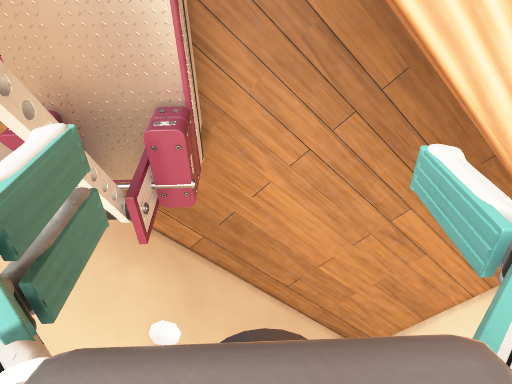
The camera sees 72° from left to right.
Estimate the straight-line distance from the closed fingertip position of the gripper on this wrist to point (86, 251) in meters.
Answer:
0.066

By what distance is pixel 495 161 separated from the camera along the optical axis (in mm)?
1572

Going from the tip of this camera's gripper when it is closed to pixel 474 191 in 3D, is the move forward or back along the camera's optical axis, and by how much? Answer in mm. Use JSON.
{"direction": "back", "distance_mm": 31}

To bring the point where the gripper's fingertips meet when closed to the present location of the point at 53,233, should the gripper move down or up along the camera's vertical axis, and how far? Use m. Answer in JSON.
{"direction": "down", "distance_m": 0.021}

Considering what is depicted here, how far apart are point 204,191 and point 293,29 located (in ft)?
2.585

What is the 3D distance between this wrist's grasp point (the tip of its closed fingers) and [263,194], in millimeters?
1514

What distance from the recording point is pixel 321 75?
1.303 m

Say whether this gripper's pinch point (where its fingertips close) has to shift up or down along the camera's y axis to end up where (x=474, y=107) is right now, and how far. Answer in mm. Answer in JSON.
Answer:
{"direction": "up", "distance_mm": 128}

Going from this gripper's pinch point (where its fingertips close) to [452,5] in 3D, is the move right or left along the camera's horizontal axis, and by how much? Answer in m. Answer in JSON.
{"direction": "right", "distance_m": 0.262}

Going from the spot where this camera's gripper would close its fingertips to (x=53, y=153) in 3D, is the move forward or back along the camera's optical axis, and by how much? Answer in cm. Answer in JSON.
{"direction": "back", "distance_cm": 2.7}

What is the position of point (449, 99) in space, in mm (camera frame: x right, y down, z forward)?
(761, -364, 1379)

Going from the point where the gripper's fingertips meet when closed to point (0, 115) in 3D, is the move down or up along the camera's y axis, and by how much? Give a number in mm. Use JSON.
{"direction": "up", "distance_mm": 108}

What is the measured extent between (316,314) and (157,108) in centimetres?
174.0

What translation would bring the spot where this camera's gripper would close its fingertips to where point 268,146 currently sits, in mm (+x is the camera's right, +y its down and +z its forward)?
(53, -185, 1353)

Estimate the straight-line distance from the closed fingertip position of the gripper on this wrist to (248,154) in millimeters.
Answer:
1383

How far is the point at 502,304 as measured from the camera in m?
0.070

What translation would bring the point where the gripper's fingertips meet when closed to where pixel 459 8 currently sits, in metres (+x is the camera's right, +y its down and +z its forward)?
(0.273, -0.238, 0.337)

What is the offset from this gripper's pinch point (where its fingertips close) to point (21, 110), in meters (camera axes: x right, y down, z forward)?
(-0.369, -0.121, 0.420)

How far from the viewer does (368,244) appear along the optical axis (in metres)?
1.884

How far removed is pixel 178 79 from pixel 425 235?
1.498 metres
